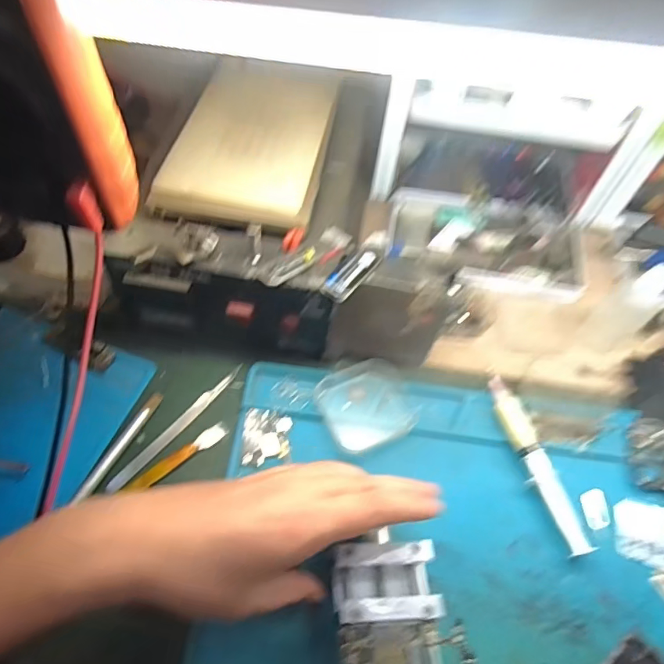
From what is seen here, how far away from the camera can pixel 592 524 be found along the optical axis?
12.43 inches

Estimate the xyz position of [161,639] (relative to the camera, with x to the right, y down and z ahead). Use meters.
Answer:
(-0.101, 0.181, 0.243)

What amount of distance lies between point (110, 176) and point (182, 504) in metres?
0.162

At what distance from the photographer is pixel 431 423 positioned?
1.131 ft

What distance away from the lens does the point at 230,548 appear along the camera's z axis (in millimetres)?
196

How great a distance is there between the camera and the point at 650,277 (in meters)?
0.366

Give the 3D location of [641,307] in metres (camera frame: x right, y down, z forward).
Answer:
(0.229, -0.015, 0.374)

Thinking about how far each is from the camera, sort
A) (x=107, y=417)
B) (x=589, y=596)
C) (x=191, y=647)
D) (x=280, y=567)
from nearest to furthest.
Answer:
(x=280, y=567), (x=191, y=647), (x=589, y=596), (x=107, y=417)

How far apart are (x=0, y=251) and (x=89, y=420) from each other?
18.5 cm

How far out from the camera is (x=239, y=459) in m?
0.316

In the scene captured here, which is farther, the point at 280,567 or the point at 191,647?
the point at 191,647

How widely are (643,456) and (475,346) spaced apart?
141 mm

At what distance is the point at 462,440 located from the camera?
1.117ft

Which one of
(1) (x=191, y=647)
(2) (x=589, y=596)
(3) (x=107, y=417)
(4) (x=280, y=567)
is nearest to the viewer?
(4) (x=280, y=567)

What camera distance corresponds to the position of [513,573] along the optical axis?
291 millimetres

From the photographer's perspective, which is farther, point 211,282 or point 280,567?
point 211,282

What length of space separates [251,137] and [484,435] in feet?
0.934

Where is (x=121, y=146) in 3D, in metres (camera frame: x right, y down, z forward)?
(-0.104, -0.089, 0.231)

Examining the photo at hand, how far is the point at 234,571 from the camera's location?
19.7 cm

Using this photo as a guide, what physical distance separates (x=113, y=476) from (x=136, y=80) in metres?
0.451

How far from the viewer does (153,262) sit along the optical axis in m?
0.315

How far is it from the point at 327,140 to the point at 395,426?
0.736 feet

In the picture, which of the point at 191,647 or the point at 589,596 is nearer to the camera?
the point at 191,647
